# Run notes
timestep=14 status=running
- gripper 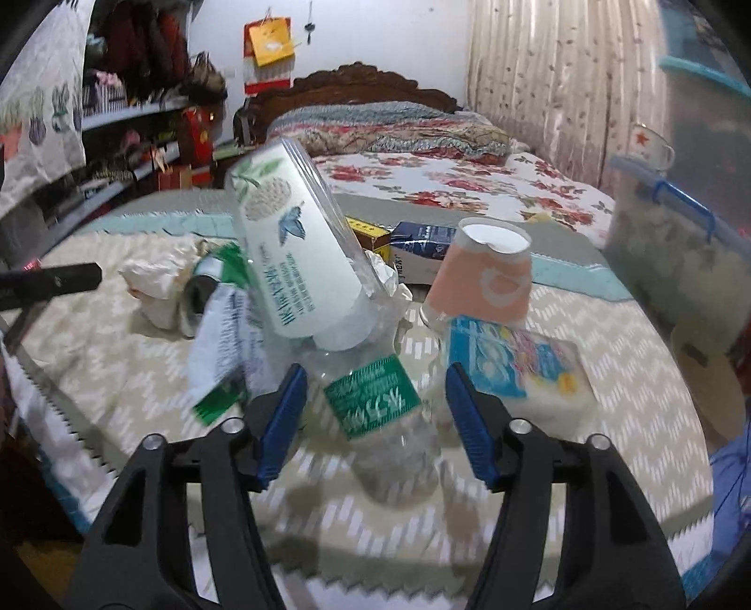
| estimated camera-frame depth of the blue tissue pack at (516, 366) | 14.5 cm. |
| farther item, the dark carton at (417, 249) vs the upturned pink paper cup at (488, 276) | The dark carton. |
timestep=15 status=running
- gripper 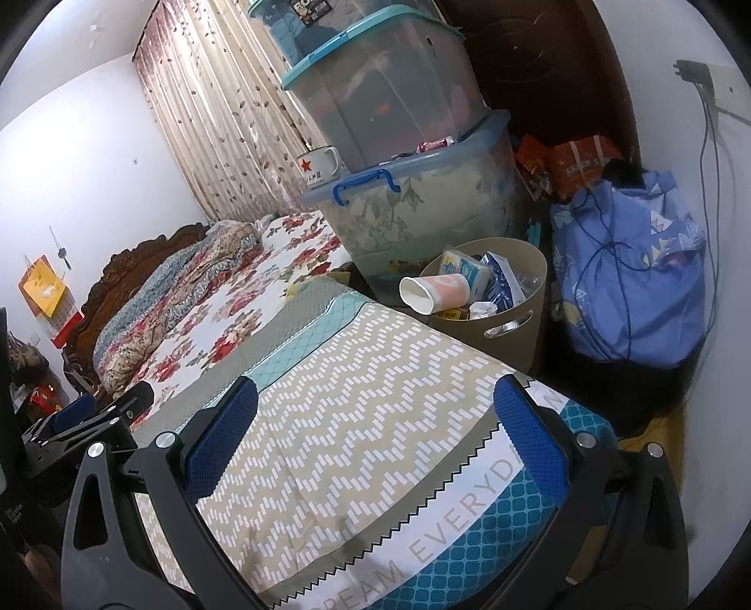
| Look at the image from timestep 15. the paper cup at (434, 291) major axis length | 10.8 cm. |
